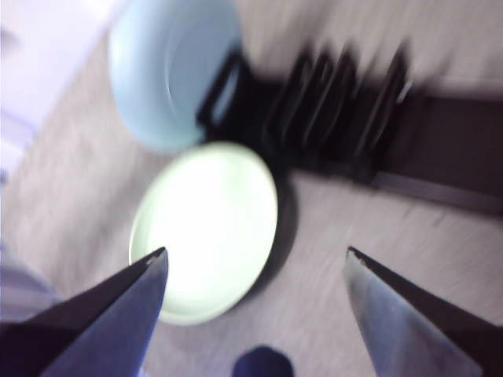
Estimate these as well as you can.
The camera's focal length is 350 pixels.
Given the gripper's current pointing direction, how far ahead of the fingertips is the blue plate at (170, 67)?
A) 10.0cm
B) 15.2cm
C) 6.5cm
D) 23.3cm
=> D
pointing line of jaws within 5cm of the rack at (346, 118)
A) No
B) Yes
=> A
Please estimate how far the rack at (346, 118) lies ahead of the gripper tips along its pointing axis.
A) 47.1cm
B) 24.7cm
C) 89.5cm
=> B
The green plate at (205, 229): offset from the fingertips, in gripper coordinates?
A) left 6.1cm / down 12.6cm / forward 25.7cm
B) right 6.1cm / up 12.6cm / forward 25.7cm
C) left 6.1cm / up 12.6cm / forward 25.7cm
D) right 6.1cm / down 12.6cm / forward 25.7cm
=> A
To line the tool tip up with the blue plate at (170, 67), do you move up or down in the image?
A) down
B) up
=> B
